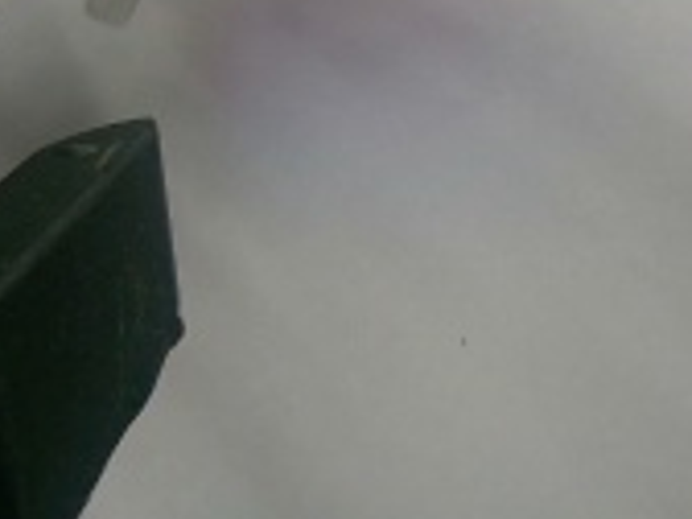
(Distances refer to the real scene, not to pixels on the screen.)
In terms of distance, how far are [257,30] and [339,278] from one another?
0.318 feet

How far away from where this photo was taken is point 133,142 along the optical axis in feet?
0.32

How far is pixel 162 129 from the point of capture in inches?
11.27

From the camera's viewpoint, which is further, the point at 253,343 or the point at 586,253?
the point at 253,343

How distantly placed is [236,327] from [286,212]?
34 millimetres

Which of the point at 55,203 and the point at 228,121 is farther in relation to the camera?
the point at 228,121

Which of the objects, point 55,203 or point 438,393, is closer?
point 55,203

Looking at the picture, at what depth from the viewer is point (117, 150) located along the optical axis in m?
0.09

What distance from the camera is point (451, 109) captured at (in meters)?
0.24

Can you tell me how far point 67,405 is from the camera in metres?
0.08

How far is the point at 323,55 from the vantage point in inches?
10.56

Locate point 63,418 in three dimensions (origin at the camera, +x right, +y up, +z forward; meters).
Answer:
(-0.023, -0.013, 0.080)

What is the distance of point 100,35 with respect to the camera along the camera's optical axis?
320 millimetres

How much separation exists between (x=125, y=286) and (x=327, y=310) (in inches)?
5.51

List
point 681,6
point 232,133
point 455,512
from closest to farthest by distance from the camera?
point 455,512 < point 681,6 < point 232,133

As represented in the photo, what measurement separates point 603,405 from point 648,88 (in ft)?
0.26

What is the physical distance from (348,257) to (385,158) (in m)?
0.03

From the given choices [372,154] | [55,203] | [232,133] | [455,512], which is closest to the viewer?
[55,203]

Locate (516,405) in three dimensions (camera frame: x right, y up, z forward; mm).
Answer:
(38, -32, 197)

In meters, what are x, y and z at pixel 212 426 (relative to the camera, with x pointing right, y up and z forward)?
(-0.032, -0.041, 0.233)

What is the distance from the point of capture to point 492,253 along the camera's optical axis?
0.21 meters

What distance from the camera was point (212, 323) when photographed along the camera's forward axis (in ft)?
0.81

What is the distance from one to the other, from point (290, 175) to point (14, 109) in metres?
0.13
